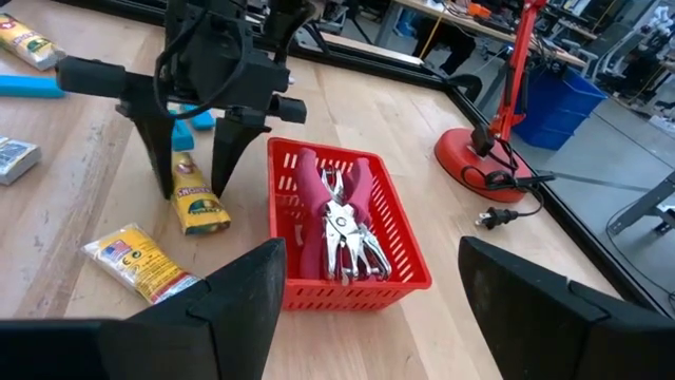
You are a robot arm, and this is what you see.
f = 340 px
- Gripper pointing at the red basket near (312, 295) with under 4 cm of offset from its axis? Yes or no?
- no
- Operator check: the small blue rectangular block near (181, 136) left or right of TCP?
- left
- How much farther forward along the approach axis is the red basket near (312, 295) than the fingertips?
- 9.3 cm
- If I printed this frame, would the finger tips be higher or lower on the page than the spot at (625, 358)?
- higher
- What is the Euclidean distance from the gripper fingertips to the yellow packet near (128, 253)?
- 18.9 cm
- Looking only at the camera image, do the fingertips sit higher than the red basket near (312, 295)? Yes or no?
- yes
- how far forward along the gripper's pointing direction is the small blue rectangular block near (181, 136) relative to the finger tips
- 24.0 cm
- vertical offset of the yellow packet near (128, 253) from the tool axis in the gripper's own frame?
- down 6.1 cm
